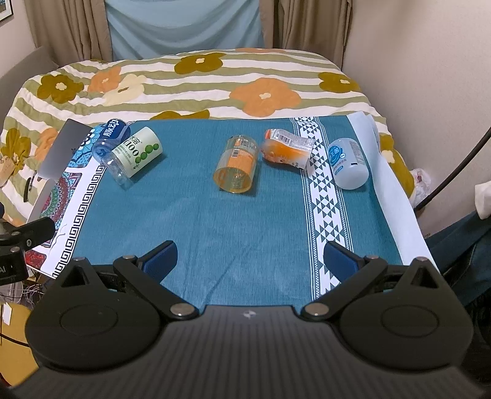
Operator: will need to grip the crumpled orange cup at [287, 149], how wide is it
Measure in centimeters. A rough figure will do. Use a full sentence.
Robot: The true width of the crumpled orange cup at [287, 149] is 5 centimeters.
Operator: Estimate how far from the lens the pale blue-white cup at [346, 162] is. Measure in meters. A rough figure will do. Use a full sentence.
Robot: The depth of the pale blue-white cup at [346, 162] is 0.34 meters.
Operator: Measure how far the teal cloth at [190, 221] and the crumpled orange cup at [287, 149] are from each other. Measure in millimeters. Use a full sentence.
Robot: A string stretched from the teal cloth at [190, 221] to the crumpled orange cup at [287, 149] would measure 193 millimeters.
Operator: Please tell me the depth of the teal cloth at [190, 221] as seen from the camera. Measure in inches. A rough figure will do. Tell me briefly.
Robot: The depth of the teal cloth at [190, 221] is 14 inches.
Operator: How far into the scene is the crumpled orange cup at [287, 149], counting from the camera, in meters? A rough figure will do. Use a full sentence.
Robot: The distance from the camera to the crumpled orange cup at [287, 149] is 0.37 meters.
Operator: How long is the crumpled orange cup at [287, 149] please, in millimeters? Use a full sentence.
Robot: The longest visible dimension of the crumpled orange cup at [287, 149] is 81 millimeters.
